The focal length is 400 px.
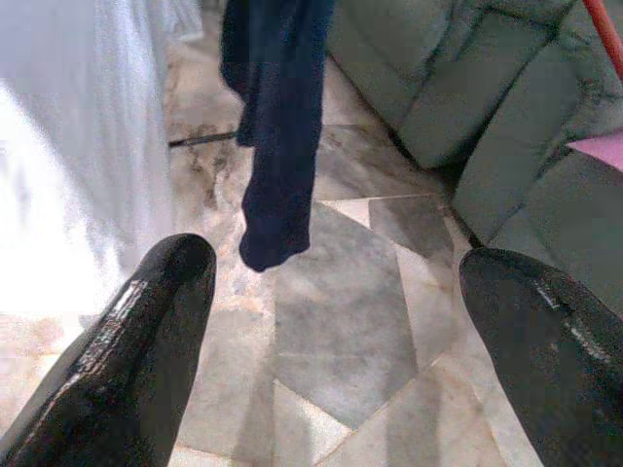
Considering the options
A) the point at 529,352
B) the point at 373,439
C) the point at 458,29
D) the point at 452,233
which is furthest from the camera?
the point at 452,233

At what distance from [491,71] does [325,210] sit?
517 millimetres

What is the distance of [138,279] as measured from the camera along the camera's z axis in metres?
0.071

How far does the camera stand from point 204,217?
966 millimetres

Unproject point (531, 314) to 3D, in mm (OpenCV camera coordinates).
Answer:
(40, 16, 73)

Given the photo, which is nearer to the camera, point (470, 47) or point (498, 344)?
point (498, 344)

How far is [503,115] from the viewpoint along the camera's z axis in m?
0.927

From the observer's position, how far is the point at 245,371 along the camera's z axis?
31.11 inches

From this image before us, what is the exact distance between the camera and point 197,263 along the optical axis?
3.30 inches

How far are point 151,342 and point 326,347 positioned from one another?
2.718 ft

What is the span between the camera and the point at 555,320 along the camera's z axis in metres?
0.067

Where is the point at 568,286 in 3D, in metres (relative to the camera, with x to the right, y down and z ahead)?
(0.046, 0.010, 0.072)

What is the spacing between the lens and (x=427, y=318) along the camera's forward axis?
37.62 inches

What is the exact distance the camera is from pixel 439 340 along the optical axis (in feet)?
3.056

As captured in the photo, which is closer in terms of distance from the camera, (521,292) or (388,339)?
(521,292)

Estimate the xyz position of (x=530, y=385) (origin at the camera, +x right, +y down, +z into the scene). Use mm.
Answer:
(41, 30, 75)

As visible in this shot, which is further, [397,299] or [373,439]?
[397,299]

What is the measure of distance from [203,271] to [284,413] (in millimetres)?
760

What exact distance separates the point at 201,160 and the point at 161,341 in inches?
41.50

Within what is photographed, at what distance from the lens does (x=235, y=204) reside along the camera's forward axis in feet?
3.303

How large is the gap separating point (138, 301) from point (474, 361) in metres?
0.990

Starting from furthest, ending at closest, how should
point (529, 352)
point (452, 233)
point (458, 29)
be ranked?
1. point (452, 233)
2. point (458, 29)
3. point (529, 352)

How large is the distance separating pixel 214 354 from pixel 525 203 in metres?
0.755
